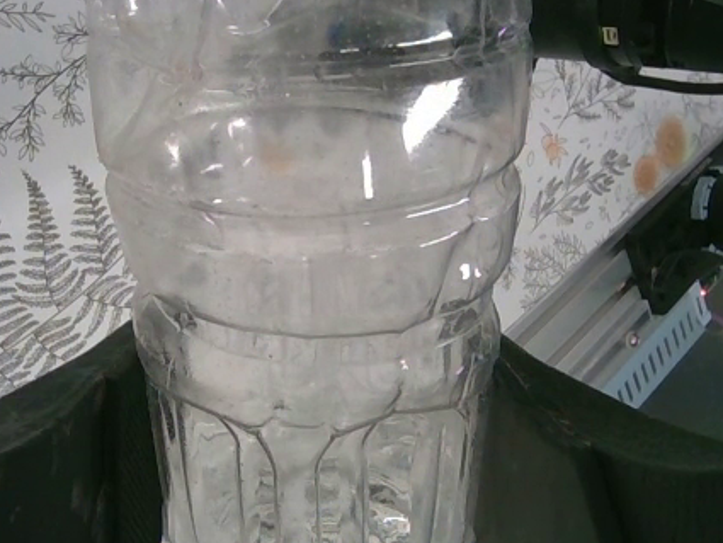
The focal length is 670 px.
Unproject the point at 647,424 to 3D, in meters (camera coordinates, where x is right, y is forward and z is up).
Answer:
(0.034, 0.084, -0.018)

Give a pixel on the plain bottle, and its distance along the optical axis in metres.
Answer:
(307,249), 0.087 metres

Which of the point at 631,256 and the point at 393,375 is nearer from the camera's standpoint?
the point at 393,375

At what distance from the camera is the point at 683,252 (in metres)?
0.512

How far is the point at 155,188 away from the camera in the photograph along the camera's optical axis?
0.087 metres

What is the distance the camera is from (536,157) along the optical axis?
1.395 ft

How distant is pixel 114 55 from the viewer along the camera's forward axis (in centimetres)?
8.9

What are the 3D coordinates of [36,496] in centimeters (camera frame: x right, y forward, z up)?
(-3.7, 7.5, -2.6)

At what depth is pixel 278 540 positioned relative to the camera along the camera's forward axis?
103mm

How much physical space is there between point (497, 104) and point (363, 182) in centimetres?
2.2

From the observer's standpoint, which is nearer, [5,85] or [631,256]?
[5,85]

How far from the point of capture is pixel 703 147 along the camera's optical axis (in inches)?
21.31

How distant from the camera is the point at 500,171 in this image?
96 mm

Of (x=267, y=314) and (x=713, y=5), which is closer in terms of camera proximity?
(x=267, y=314)

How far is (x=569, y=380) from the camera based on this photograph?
9.9 cm

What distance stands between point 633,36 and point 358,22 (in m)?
0.150

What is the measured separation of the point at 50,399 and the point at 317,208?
0.150ft

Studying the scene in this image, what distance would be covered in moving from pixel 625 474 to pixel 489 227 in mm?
42
